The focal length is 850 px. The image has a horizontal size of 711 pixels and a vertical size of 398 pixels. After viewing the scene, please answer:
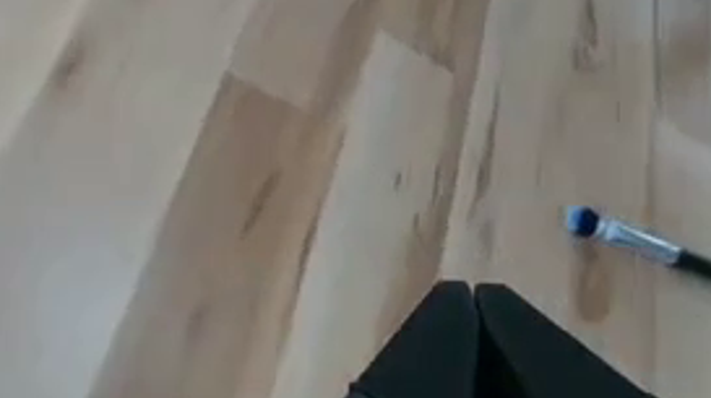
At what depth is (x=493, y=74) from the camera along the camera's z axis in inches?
12.90

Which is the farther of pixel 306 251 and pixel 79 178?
pixel 306 251

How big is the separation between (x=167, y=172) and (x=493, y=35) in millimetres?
156

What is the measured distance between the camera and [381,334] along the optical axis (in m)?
0.256

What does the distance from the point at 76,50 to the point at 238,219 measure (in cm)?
6.6

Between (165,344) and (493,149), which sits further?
(493,149)

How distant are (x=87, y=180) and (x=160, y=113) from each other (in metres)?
0.031

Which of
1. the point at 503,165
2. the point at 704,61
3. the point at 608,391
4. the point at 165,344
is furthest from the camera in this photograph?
the point at 704,61

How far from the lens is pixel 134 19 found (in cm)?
25.7

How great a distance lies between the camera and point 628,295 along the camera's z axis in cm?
31.7

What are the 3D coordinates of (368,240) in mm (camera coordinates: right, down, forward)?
(4, 13, 268)

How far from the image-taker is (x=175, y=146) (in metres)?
0.247

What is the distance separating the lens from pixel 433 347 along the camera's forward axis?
0.277 ft

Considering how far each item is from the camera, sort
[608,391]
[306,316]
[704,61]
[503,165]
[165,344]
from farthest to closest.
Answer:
[704,61]
[503,165]
[306,316]
[165,344]
[608,391]

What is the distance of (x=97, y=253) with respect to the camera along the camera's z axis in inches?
8.80

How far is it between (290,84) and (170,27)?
41 mm

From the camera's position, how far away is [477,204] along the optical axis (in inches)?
11.68

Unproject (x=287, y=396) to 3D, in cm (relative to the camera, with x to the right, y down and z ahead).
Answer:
(-1.8, 5.4, 23.4)

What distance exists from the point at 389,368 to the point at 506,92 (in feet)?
0.854

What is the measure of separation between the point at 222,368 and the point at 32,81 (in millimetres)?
93

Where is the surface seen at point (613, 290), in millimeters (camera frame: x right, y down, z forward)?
(97, 34, 312)

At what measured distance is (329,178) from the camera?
269 mm

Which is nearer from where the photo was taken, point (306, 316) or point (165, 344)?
point (165, 344)
